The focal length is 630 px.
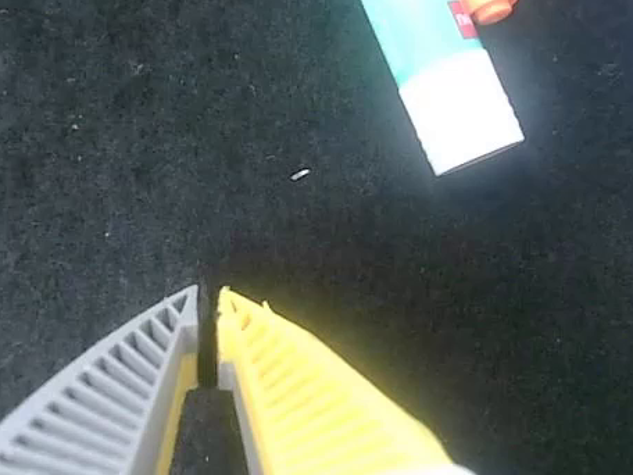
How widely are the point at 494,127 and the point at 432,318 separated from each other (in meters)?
0.043

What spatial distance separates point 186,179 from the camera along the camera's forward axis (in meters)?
0.139

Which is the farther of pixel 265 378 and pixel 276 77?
pixel 276 77

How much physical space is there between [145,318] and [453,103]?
2.96 inches

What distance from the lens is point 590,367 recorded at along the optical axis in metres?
0.145

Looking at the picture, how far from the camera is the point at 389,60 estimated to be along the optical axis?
5.44 inches

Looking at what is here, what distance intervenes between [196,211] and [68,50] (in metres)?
0.048

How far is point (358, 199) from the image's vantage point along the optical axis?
14.3cm

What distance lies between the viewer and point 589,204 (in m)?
0.147

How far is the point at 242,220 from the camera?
14.0 cm

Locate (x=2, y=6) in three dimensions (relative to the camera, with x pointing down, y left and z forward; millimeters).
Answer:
(-53, 72, 139)

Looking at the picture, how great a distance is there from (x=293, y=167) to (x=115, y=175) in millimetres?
40

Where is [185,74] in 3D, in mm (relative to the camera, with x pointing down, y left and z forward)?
(-37, 30, 141)

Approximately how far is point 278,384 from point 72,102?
0.268 ft

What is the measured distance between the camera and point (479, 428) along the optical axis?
14.2 centimetres

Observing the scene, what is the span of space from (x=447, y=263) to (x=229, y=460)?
6.4 centimetres

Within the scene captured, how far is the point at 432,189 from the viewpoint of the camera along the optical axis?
0.144 m

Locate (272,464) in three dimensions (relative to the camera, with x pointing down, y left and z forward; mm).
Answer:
(30, 6, 86)

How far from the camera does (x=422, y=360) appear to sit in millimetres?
141

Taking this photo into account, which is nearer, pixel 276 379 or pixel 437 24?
pixel 276 379

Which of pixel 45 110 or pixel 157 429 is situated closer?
pixel 157 429
